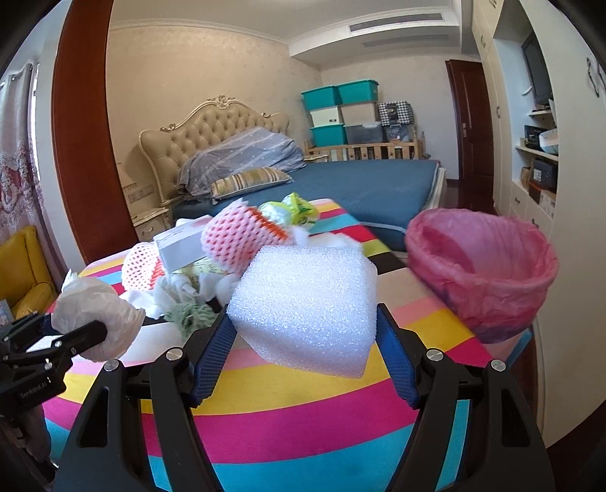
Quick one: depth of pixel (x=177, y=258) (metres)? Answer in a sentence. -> In this image, the depth of pixel (x=177, y=258) is roughly 0.25 m.
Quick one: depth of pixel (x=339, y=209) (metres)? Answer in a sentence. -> In this image, the depth of pixel (x=339, y=209) is roughly 0.50 m.
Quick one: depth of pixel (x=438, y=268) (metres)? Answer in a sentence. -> In this image, the depth of pixel (x=438, y=268) is roughly 0.21 m.
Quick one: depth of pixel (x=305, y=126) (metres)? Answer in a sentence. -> In this image, the depth of pixel (x=305, y=126) is roughly 3.35 m.
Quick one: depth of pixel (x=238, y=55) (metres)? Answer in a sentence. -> In this image, the depth of pixel (x=238, y=55) is roughly 2.13 m.
